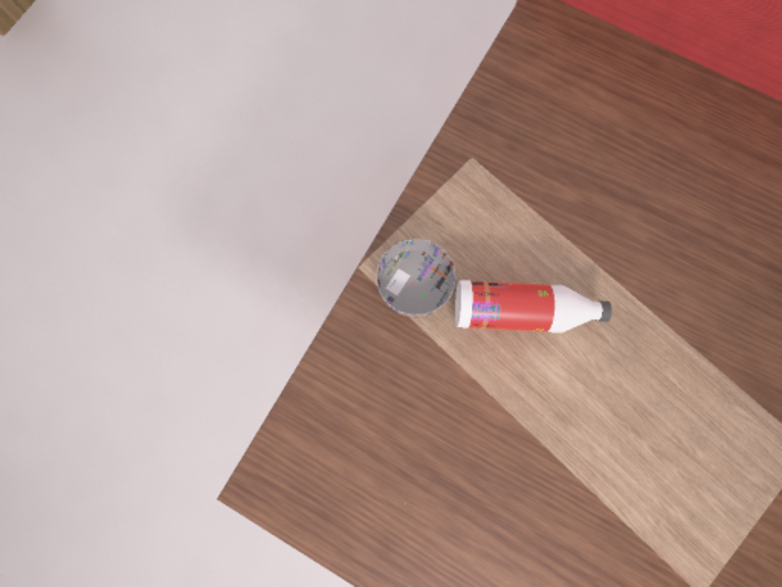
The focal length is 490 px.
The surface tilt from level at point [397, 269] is 0°.
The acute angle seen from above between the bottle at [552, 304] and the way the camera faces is 88°.
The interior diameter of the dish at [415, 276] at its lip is 11.3 cm.
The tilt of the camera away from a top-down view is 13°.
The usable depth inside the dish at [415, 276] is 3.8 cm.
